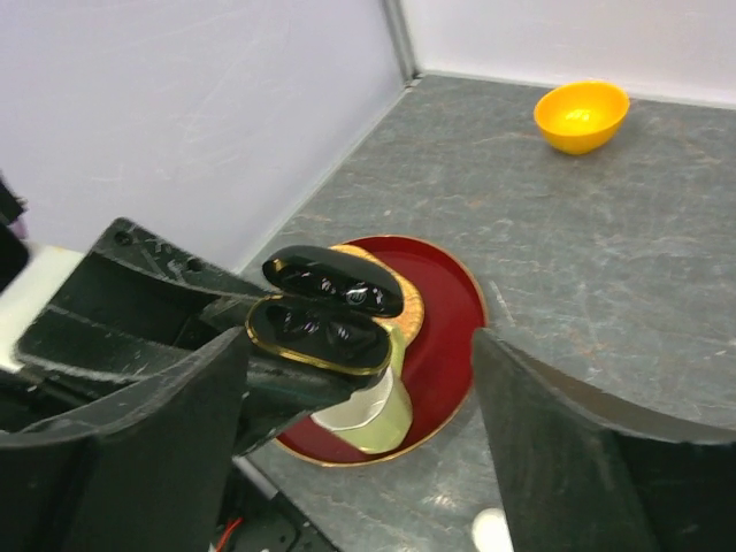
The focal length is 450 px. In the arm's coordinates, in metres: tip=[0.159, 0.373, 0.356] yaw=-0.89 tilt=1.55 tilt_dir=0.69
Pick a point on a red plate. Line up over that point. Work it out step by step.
Red plate: at (438, 374)
Going straight down, the gripper lands at: (369, 353)
Gap right in the picture ~ -0.029 m (measured parallel to the ground, though from here the point appears right of the landing spot)
Gap up in the picture ~ 0.152 m (measured parallel to the ground, though from here the point appears below the landing spot)
Picture right, in the arm's axes = (cos(yaw), sin(yaw)) = (cos(-0.89), sin(-0.89)) = (0.629, -0.777)
Picture up, in the arm's axes = (-sin(yaw), cos(yaw)) = (0.777, 0.629)
Move = gap right * picture right + gap up * picture up = -0.029 * (0.629, -0.777) + 0.152 * (0.777, 0.629) = (0.100, 0.118) m
Goal = tip + move = (0.159, 0.373) + (0.100, 0.118) = (0.259, 0.491) m
Distance to move = sqrt(0.100**2 + 0.118**2) = 0.155 m
Already lined up (within 0.02 m)? 0.155 >= 0.02, so no
